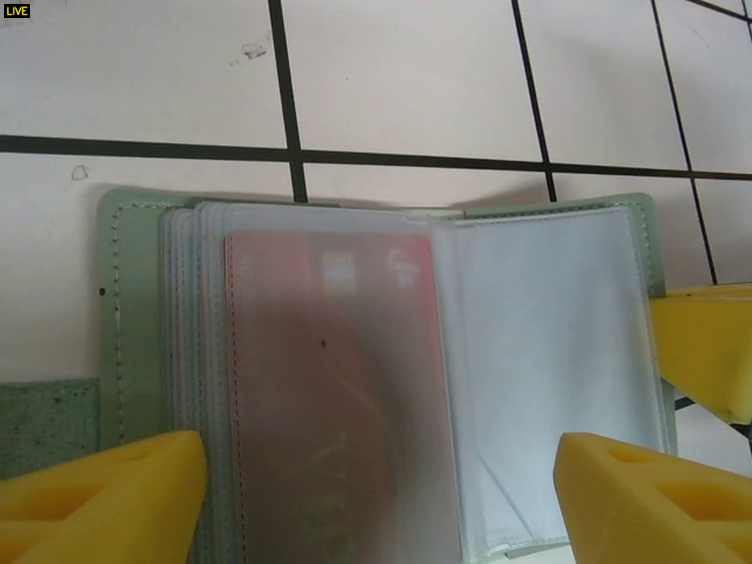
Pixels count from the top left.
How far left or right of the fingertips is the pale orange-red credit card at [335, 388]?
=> left by 0.4 in
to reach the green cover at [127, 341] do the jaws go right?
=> nope
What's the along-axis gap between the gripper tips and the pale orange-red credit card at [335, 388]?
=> 0.7 in
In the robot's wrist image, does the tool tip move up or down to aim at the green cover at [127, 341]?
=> up
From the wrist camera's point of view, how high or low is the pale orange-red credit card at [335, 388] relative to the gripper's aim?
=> up by 0.1 in
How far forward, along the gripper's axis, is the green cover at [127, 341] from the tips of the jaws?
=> 0.6 in
